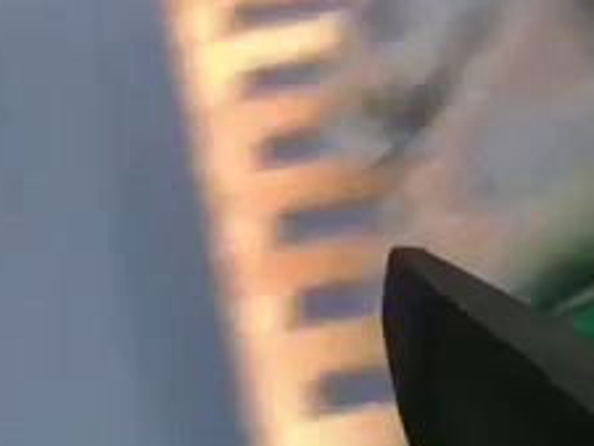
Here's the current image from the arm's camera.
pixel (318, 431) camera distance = 261 mm
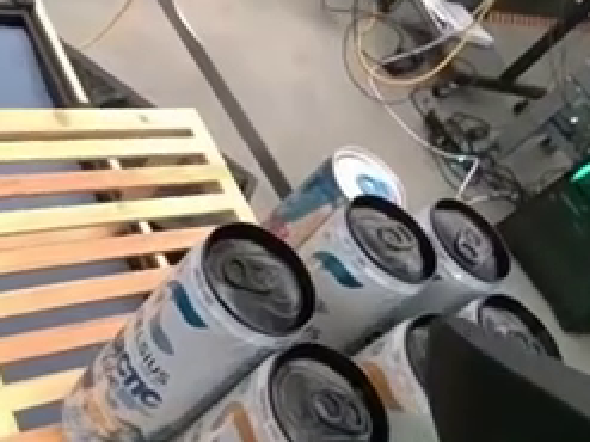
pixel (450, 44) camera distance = 3378 mm
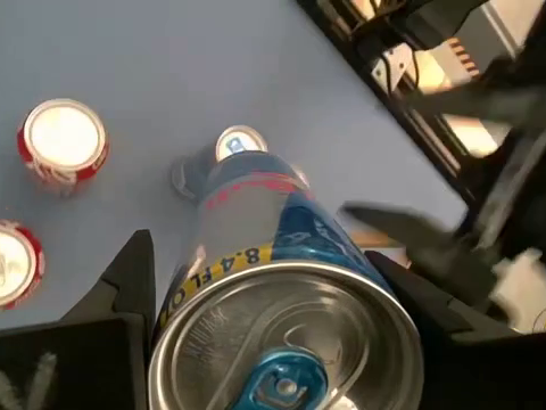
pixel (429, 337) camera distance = 70 mm
